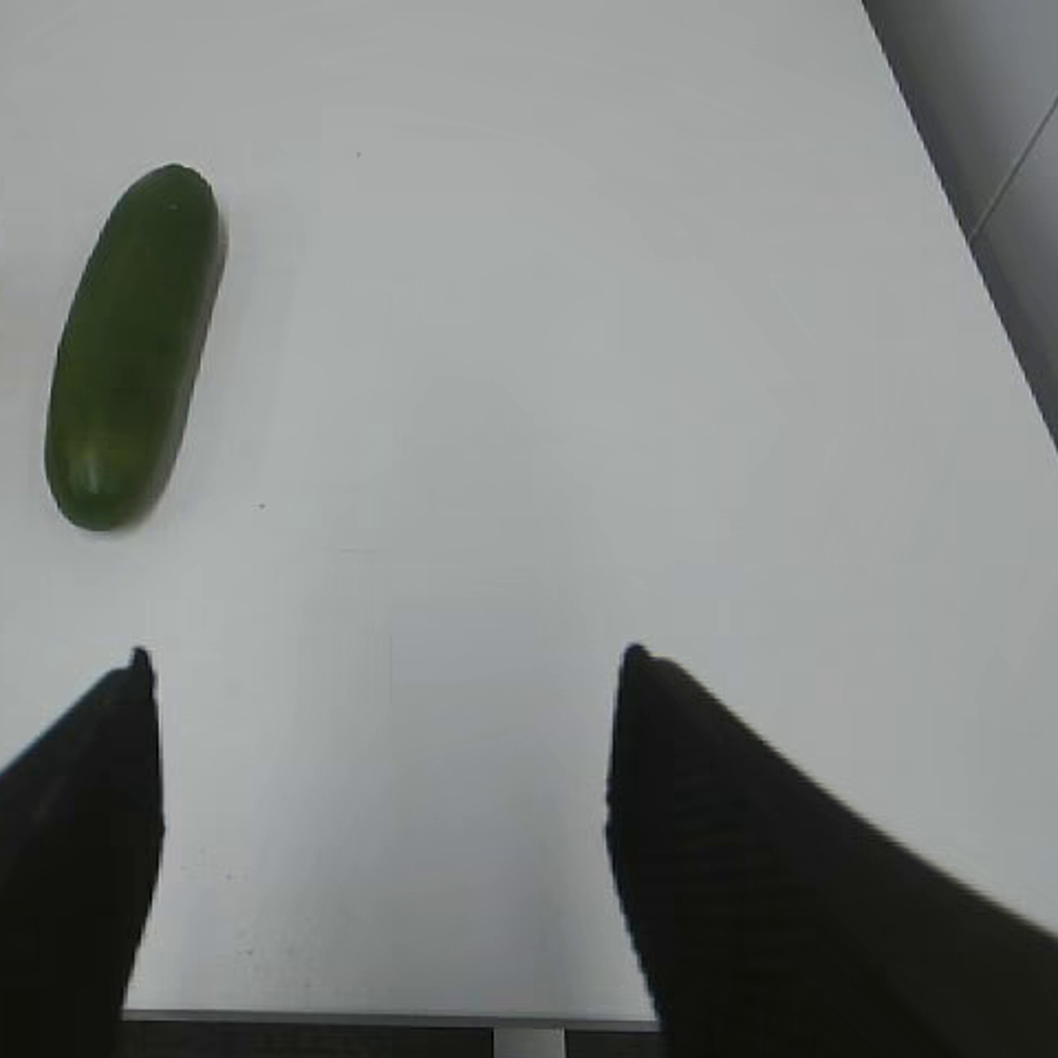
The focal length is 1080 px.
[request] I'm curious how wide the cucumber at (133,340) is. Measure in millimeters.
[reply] 53 mm
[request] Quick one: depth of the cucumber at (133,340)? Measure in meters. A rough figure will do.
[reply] 0.40 m
